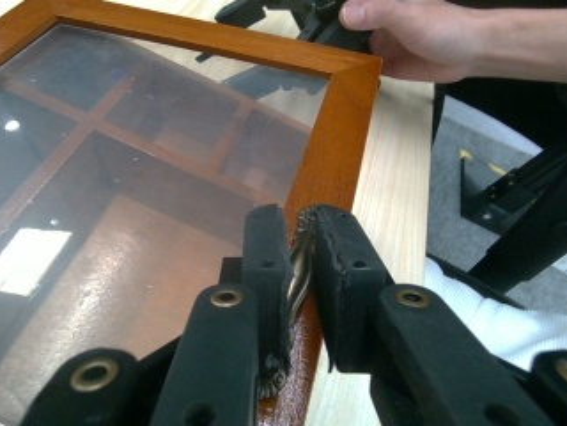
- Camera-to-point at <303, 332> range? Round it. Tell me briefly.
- Roughly 4 inches from the viewpoint.
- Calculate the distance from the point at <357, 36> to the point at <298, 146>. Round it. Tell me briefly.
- The distance is about 6 inches.
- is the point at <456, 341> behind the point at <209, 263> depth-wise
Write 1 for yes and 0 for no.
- 0
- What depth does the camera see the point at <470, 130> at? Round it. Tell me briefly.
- Maybe 71 inches.
